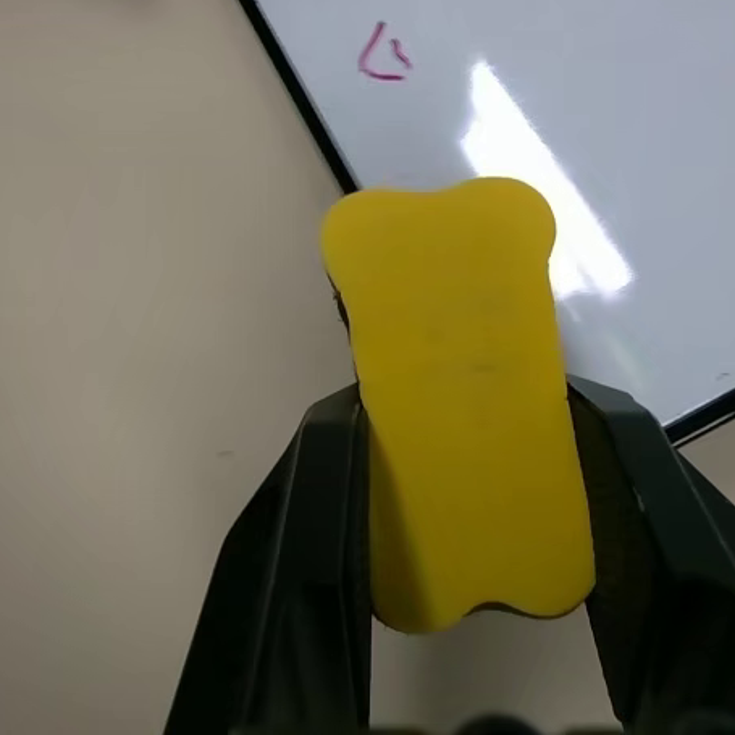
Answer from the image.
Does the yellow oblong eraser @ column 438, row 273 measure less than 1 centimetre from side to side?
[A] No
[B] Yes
[A]

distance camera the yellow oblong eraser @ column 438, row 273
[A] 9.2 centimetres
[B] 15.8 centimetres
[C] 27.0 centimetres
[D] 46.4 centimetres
[A]

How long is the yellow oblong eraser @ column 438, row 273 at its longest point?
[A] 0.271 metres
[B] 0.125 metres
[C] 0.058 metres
[C]

